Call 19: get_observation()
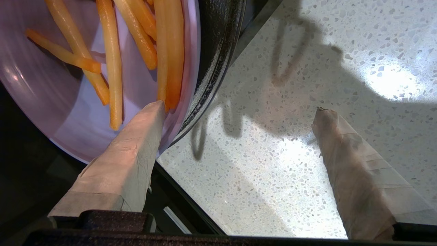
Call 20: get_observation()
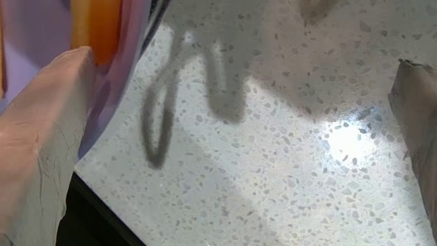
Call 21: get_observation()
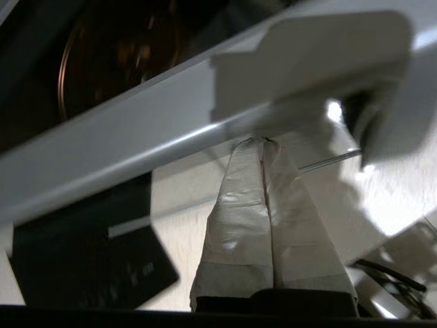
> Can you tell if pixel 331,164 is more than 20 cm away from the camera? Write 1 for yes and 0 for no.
1
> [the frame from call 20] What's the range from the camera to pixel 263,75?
Depth: 18.6 cm.
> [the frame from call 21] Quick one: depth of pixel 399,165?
Depth: 31.3 cm.
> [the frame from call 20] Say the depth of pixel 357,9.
It's roughly 16.0 cm from the lens.
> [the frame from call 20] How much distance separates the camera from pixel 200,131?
Somewhere near 21.4 cm.
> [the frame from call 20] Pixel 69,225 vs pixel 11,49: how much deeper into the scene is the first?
11.9 cm.
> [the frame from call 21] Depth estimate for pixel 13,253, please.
Somewhere near 57.1 cm.
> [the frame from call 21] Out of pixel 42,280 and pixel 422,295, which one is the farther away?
Pixel 422,295 is deeper.
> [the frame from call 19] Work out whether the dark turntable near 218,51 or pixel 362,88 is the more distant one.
That's pixel 362,88.
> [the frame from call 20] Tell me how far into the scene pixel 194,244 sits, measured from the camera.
Estimated at 25.5 cm.
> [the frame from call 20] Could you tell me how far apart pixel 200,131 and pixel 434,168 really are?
Around 12.4 cm.
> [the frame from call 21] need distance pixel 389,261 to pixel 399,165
My estimate is 90.5 cm.
